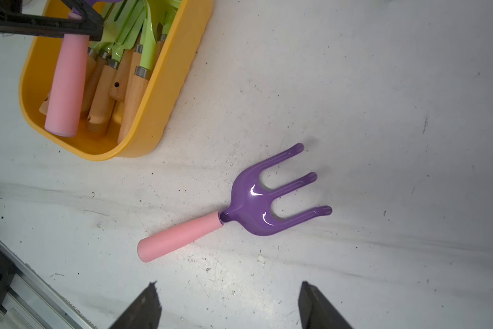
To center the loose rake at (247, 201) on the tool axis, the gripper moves 1.6 cm right and 3.5 cm down.
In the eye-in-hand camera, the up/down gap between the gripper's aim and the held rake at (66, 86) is 7.0 cm up.
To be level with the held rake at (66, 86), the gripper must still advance 15.0 cm.
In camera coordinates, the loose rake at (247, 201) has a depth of 22.6 cm.
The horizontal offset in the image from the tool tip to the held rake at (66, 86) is 15.7 cm left.
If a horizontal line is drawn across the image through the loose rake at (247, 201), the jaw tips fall below it.
